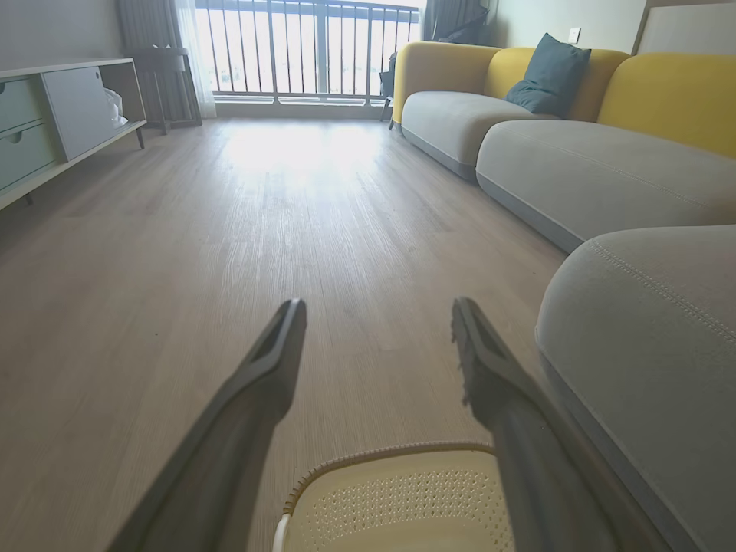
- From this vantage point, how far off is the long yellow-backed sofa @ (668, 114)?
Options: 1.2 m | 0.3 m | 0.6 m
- 1.2 m
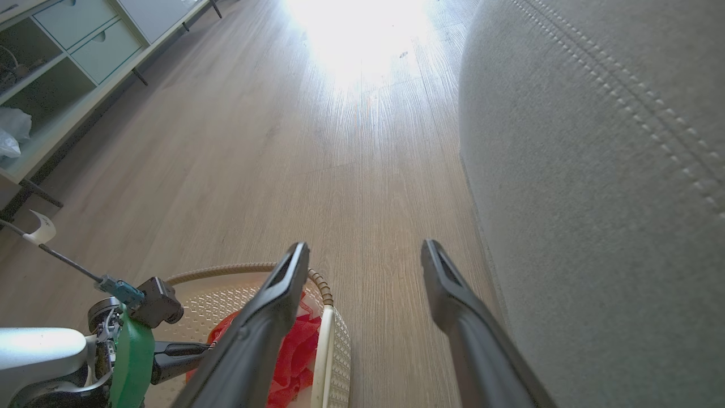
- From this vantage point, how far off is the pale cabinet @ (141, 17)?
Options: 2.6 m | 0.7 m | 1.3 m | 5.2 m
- 1.3 m
